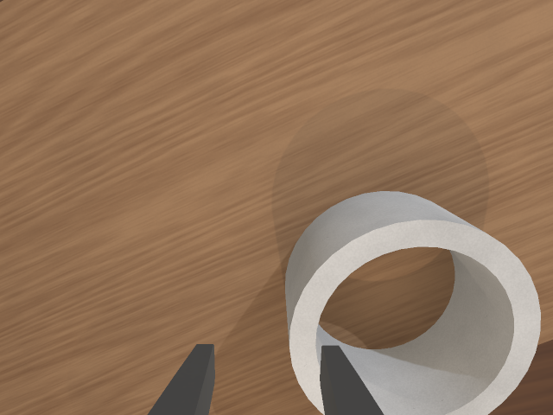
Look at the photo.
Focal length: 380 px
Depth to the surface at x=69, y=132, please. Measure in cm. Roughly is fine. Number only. 17
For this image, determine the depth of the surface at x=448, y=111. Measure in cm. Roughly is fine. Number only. 17
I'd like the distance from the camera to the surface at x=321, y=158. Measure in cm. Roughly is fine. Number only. 17
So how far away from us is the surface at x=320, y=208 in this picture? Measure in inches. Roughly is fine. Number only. 7
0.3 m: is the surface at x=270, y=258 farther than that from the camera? no
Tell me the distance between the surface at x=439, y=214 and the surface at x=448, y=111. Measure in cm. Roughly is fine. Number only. 6
